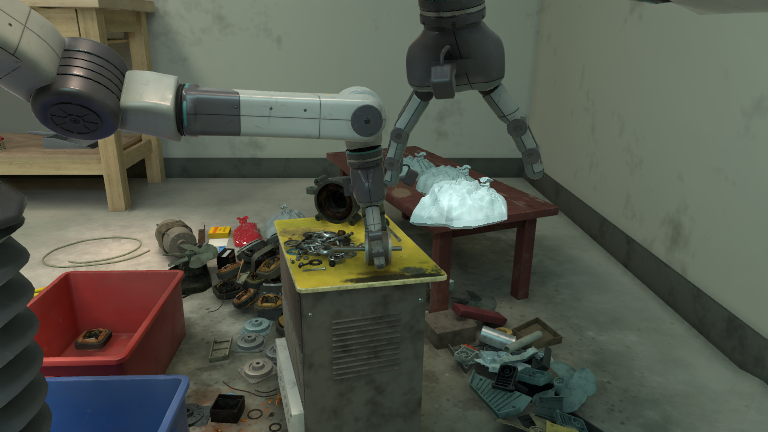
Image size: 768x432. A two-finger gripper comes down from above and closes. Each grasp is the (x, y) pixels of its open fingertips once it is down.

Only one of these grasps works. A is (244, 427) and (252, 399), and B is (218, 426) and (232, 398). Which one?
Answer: B

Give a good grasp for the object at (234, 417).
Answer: [[207, 412], [251, 407]]

